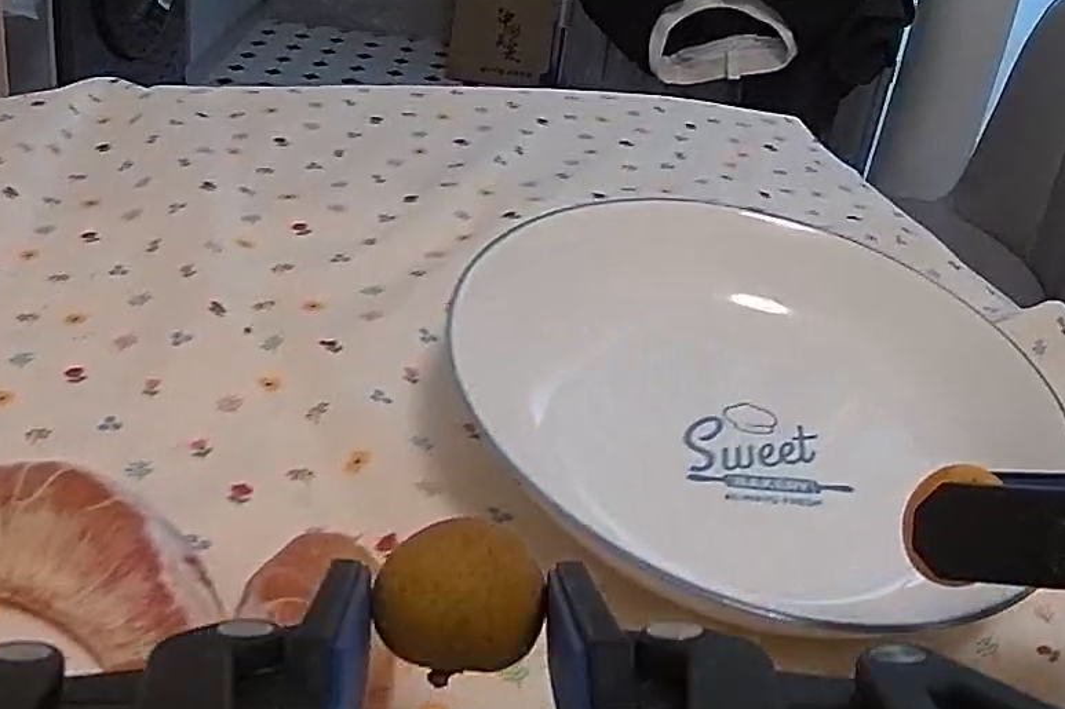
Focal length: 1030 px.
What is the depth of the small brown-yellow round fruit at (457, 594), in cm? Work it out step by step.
Actual span ≈ 2.3 cm
Edge pixels: (442, 520), (474, 672)
Apparent span = √((474 − 442)² + (672 − 520)²) = 155 px
Distance from the camera = focal length × actual span ÷ apparent span = 1030 × 2.3 ÷ 155 = 15.3 cm
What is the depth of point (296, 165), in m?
0.46
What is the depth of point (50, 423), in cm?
29.7
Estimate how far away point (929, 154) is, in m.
1.27
